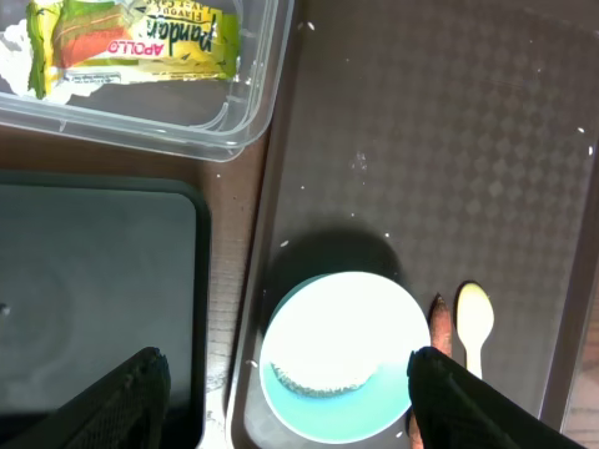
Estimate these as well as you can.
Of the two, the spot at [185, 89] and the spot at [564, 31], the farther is the spot at [564, 31].
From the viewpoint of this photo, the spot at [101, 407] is six centimetres away.
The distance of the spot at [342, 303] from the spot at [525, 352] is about nineteen centimetres.
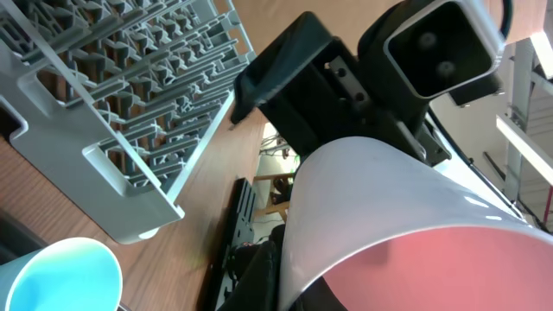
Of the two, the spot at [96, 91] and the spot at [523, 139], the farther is the spot at [523, 139].
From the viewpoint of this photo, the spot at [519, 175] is three hundred eighty centimetres away.
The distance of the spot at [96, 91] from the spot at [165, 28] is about twenty-eight centimetres.
